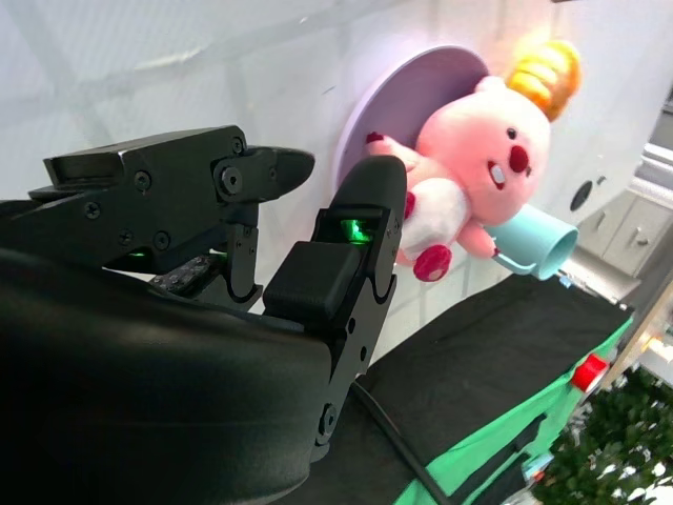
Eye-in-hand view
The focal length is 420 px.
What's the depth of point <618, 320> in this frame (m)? I'd say 0.963 meters.
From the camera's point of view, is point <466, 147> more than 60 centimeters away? no
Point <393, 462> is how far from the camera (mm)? Somewhere near 773 millimeters.
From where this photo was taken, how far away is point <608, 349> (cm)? 97.4 centimeters, roughly.
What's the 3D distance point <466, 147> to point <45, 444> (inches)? Around 13.2 inches, point to point.
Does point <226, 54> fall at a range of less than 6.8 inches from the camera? no
